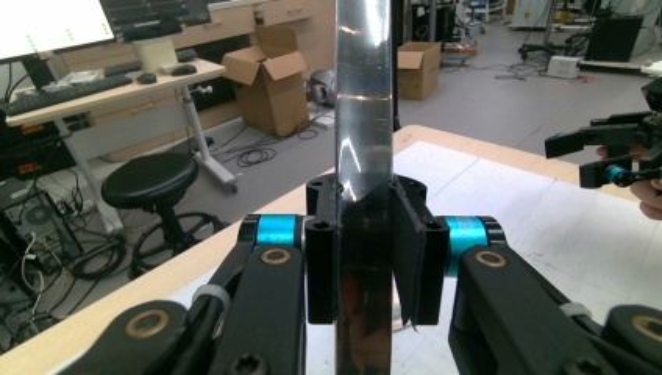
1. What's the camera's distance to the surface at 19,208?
Close to 1.28 m.
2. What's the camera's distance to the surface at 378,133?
Close to 0.09 m.
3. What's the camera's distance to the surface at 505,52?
Close to 3.60 m.
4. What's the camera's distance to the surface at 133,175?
Close to 1.14 m.
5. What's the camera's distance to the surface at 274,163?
Close to 2.04 m.
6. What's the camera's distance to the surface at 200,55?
Close to 2.39 m.
